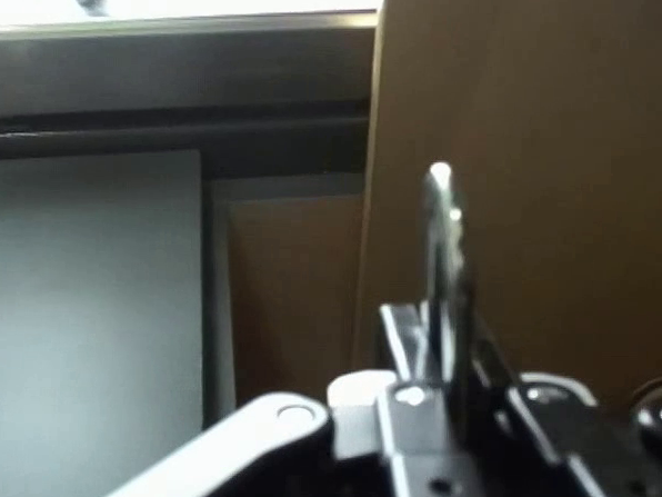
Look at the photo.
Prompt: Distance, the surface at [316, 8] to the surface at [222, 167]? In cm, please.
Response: ~8.6 centimetres.

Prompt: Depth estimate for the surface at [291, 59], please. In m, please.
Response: ~0.376 metres.

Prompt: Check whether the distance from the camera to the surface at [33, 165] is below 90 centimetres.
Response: Yes.

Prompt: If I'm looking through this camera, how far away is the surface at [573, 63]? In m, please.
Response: ~0.349 metres.

